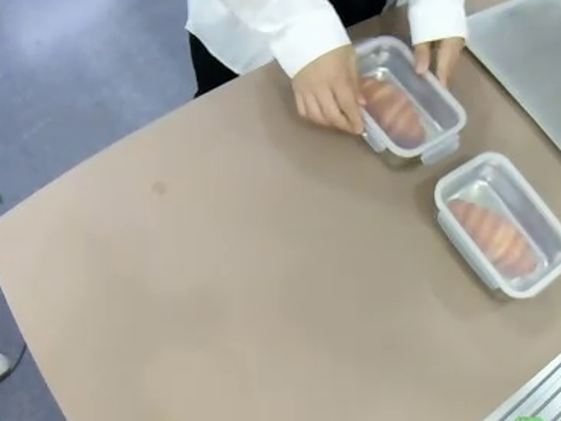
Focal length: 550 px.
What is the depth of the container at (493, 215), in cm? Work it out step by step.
Actual size ~ 19.6 cm
Edges: (454, 169), (548, 284)
Size in the image = sqrt((548 - 454)**2 + (284 - 169)**2) = 149 px
Depth = focal length * actual size / size in the image = 550 * 19.6 / 149 = 72.3 cm
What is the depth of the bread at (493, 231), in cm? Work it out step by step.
Actual size ~ 12.9 cm
Edges: (469, 202), (528, 273)
Size in the image = sqrt((528 - 469)**2 + (273 - 202)**2) = 92 px
Depth = focal length * actual size / size in the image = 550 * 12.9 / 92 = 77.1 cm
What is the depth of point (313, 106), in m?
0.691
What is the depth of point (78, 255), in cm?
66.5
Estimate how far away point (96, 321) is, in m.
0.646
